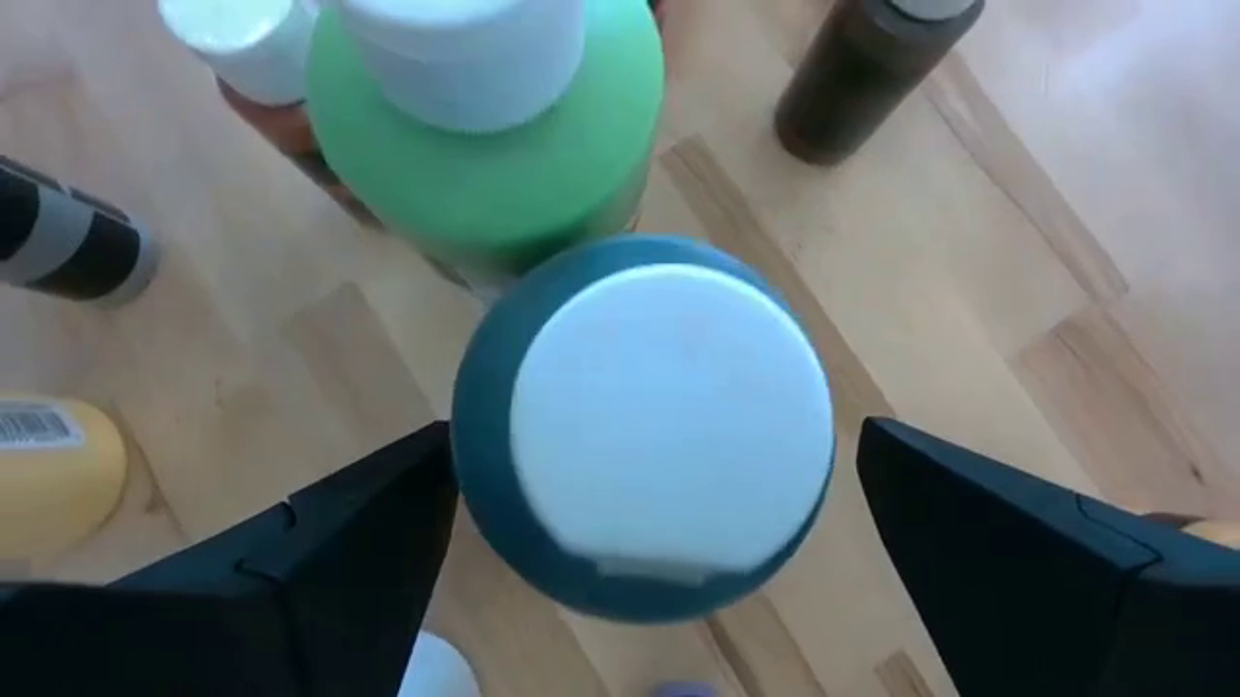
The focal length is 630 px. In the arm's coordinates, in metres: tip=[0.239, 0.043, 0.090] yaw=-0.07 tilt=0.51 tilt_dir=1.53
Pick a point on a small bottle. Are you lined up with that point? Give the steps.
Small bottle: pixel (80, 254)
Going straight down, the gripper lands at: (677, 449)
Error right in the picture ≈ -0.171 m
Error up in the picture ≈ 0.053 m
Picture right, in the arm's axes = (cos(yaw), sin(yaw)) = (cos(-0.07), sin(-0.07)) = (0.998, -0.070)
Picture up, in the arm's axes = (-sin(yaw), cos(yaw)) = (0.070, 0.998)
Move = error right × picture right + error up × picture up = -0.171 × (0.998, -0.070) + 0.053 × (0.070, 0.998) = (-0.167, 0.065) m
New position = tip + move = (0.239, 0.043) + (-0.167, 0.065) = (0.072, 0.108) m
Distance to move = √((-0.167)² + 0.065²) = 0.179 m
Lined up (within 0.02 m)? 0.179 ≥ 0.02, so no
